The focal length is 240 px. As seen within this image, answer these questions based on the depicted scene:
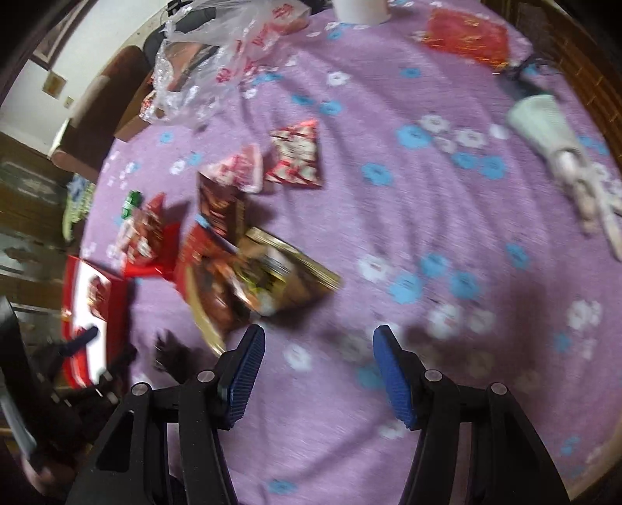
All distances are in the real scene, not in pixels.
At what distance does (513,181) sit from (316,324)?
0.637ft

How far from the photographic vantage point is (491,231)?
0.445ft

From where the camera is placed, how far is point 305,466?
0.141 meters

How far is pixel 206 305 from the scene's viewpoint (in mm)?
129

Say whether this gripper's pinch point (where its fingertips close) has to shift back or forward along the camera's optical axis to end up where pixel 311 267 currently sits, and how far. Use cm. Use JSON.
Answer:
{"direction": "forward", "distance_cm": 4.2}

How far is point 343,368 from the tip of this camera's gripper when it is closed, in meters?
0.044

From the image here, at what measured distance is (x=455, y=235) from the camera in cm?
14.3

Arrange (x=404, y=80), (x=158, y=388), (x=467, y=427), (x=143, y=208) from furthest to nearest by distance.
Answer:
(x=143, y=208) → (x=158, y=388) → (x=404, y=80) → (x=467, y=427)

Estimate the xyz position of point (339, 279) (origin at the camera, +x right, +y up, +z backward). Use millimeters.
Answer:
(16, -8, -164)

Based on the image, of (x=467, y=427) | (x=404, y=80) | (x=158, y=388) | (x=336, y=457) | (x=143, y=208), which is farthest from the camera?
(x=143, y=208)

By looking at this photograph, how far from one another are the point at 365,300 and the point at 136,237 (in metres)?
0.228

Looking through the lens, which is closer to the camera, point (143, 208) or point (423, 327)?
point (423, 327)

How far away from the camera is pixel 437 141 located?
0.520 feet

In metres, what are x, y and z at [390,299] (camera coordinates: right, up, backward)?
(0.048, -0.021, -0.152)

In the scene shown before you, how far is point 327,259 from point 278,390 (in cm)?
10.6

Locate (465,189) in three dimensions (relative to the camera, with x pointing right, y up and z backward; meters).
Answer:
(0.104, 0.055, -0.138)

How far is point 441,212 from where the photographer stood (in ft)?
0.480

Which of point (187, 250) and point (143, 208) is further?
point (143, 208)

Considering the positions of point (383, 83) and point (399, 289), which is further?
point (383, 83)

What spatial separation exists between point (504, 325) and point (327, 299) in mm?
130

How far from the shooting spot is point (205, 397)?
63mm

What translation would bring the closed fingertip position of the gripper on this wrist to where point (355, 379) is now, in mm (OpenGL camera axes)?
(25, -40, -20)

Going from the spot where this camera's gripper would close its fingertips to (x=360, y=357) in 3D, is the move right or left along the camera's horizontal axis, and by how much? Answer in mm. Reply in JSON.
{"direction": "right", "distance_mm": 28}

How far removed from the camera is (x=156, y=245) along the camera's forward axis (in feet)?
0.641

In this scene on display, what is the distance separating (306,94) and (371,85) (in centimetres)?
6.9

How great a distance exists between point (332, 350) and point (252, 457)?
5.09 inches

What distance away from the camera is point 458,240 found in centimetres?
14.2
